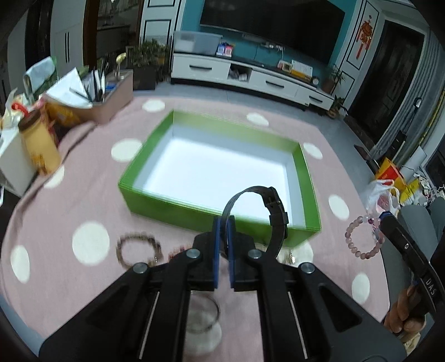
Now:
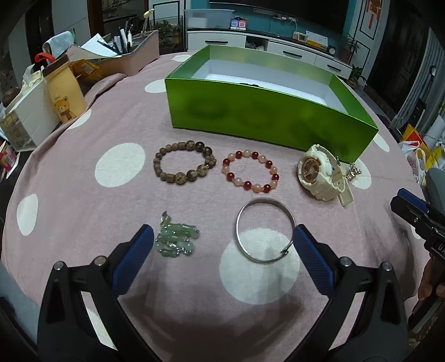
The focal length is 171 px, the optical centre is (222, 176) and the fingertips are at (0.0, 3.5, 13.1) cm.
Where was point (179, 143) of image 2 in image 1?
[135, 232]
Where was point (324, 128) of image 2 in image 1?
[263, 234]
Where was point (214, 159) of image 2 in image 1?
[161, 255]
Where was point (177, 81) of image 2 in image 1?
[126, 189]
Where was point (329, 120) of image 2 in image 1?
[267, 230]
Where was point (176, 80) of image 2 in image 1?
[125, 187]
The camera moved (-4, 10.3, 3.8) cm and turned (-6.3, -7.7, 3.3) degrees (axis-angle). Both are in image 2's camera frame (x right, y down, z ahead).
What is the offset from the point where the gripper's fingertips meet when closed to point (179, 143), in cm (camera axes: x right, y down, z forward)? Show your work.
In image 1: (135, 232)
Lens distortion: too large to triangulate
Depth ≈ 19.3 cm
Right of the camera ≈ -5.0 cm
Down from the camera ≈ -3.9 cm
From the fingertips = (right, down, depth) − fingertips = (-5.0, -3.9, 19.3) − (0.0, 3.5, 13.1) = (-5.0, -7.4, 6.2) cm
Between the fingers? no
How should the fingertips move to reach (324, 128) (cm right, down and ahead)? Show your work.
In image 1: (263, 234)
Lens distortion: too large to triangulate
Depth ≈ 17.3 cm
Right of the camera ≈ 12.3 cm
Down from the camera ≈ -5.7 cm
From the fingertips = (right, down, depth) − fingertips = (12.3, -5.7, 17.3) − (0.0, 3.5, 13.1) = (12.3, -9.2, 4.2) cm
Between the fingers? no
